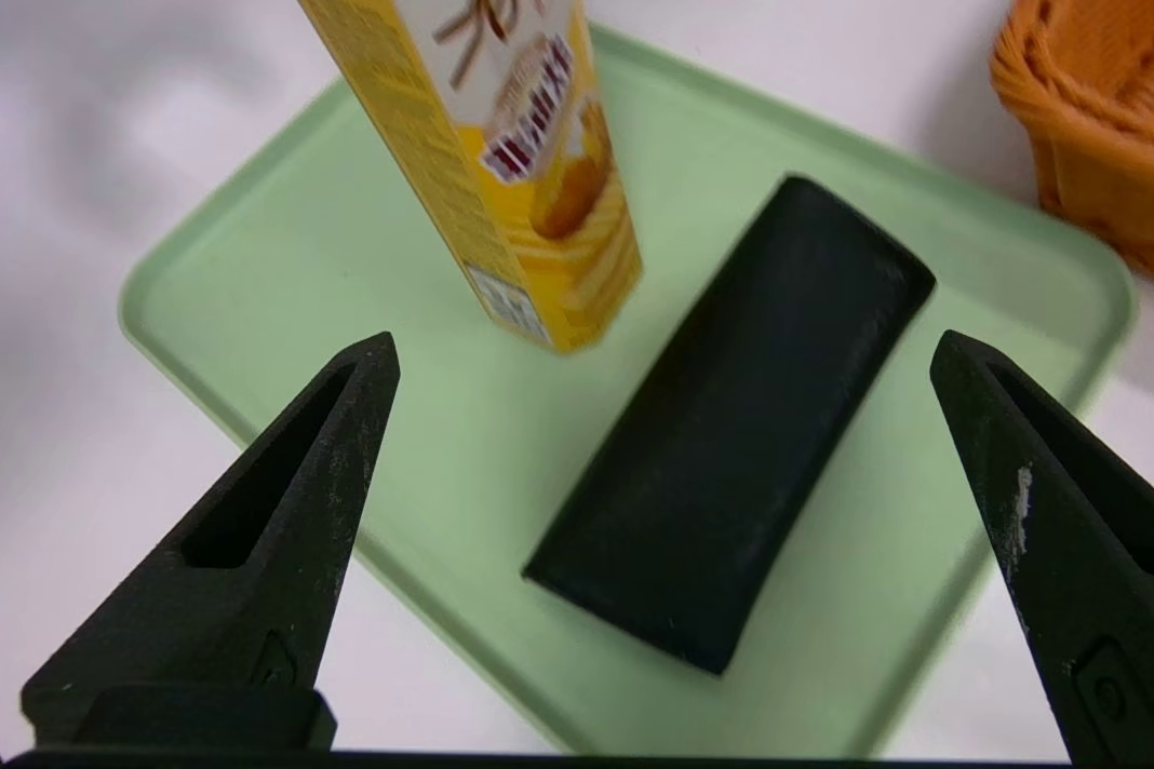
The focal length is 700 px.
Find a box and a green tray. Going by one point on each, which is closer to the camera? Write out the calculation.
Box: at (464, 63), depth ≈ 16.7 cm
Green tray: at (306, 262), depth ≈ 33.9 cm
Compare the depths: 16.7 < 33.9
Closer: box
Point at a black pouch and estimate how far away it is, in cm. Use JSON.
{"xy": [666, 535], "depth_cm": 22.2}
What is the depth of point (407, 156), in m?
0.21
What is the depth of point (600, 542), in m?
0.22
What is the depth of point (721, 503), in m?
0.22
